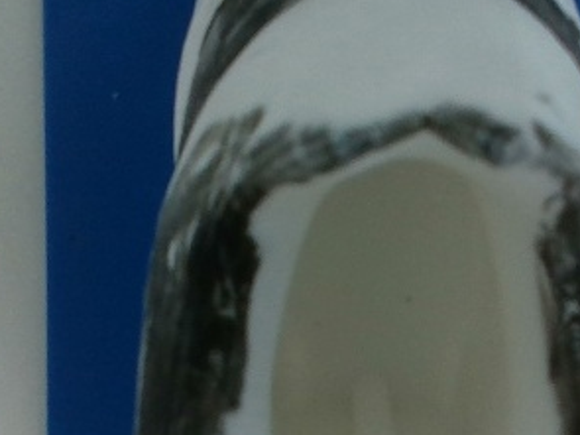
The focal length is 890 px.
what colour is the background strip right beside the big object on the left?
dark blue
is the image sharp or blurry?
a bit blurry
Which object, the spot at pixel (384, 195) or the spot at pixel (162, 16), has more distance to the camera?
The spot at pixel (162, 16).
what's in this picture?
A close-up of a white object with dark, streaky black bands and a rounded beige area, in front of a blue background.
what is distance between the point located at (116, 201) and the point located at (378, 103)
About 6.9 cm.
What is the distance between the camera and the point located at (116, 201)?
About 13.7 cm.
Between the spot at pixel (386, 302) and the spot at pixel (115, 404), which is further from where the shot was taken?
The spot at pixel (115, 404).
